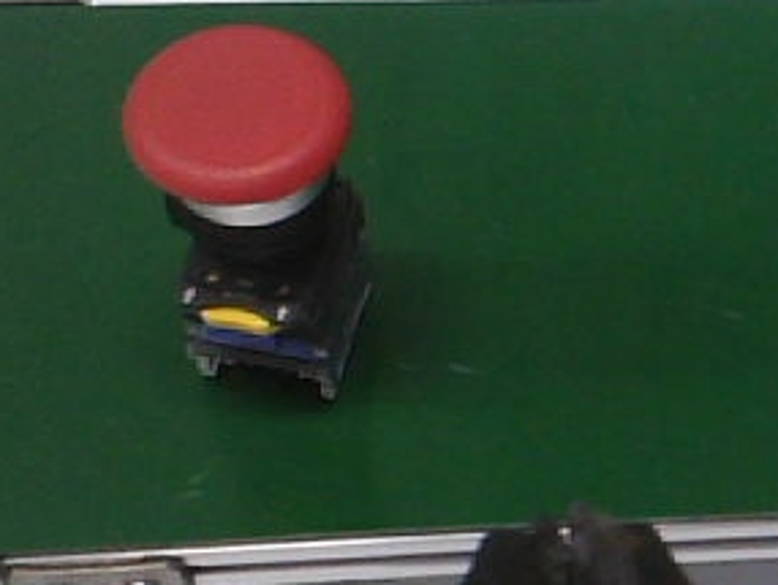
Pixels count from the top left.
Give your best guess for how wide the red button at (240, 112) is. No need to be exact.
Roughly 4 cm
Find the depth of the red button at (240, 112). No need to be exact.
Roughly 23 cm
